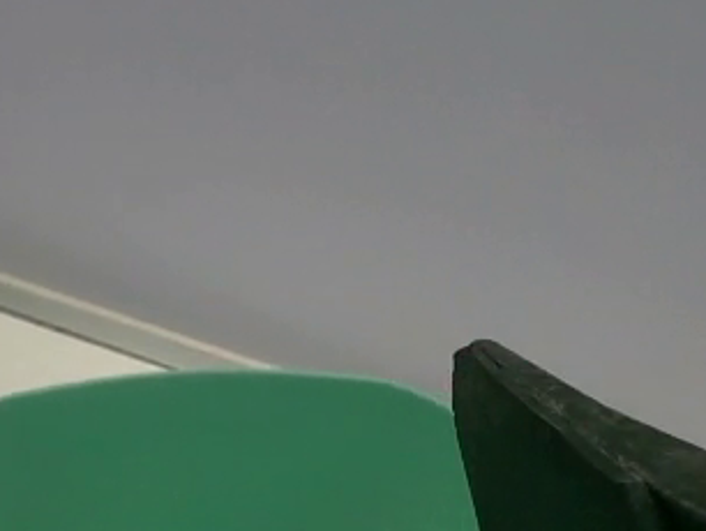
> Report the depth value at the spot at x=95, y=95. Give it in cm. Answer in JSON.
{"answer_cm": 54.9}
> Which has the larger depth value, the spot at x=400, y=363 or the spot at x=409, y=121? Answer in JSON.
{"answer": "spot at x=400, y=363"}
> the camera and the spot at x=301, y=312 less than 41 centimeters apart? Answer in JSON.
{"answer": false}
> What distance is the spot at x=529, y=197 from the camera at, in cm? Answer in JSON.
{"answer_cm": 54.7}
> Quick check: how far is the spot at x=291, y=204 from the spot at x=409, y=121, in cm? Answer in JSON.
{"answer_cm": 9.6}
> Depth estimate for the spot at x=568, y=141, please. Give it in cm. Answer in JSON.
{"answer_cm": 52.3}
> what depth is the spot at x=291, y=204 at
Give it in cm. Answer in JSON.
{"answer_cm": 57.6}
